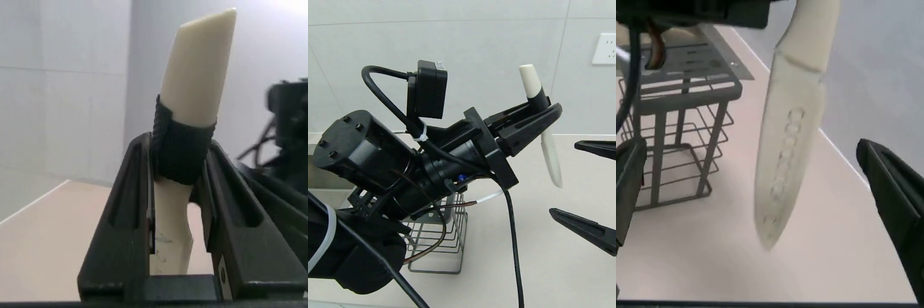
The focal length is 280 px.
Query: For the log: distance between pixel 748,190 and the basket @ 674,136?
Result: About 16.4 cm.
Query: Guess how far the blade @ 789,162 is from the lens.
Result: About 13.6 cm.
Query: Which of these is closer to the viewer: pixel 750,273 or pixel 814,232?
Result: Pixel 750,273.
Query: Estimate depth: the basket @ 674,136.
Result: About 48.8 cm.
Query: From where the camera is, is pixel 905,191 the more distant one compared to pixel 654,287? Answer yes or no.
Result: No.
